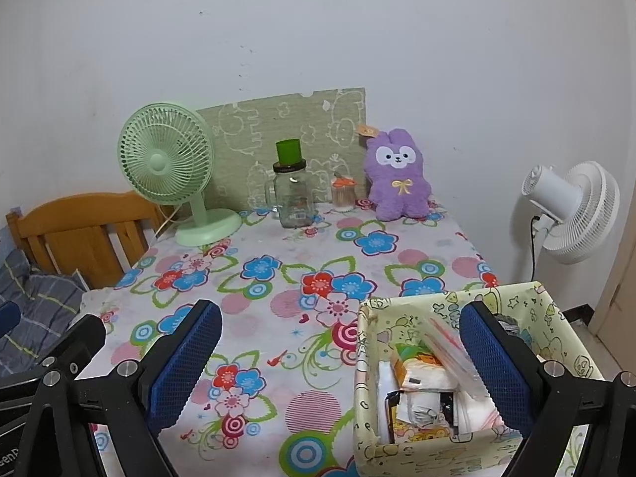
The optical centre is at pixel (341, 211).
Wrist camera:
Identify the purple plush rabbit and give its position relative to the camera as x, y, z in meters, using the axes x right, y down, z forward. (0.130, -0.093, 0.650)
Give the 3D coordinates of the white floor fan relative to the camera origin, in meters, with the axis convention x right, y down, z forward. (0.598, -0.020, 0.605)
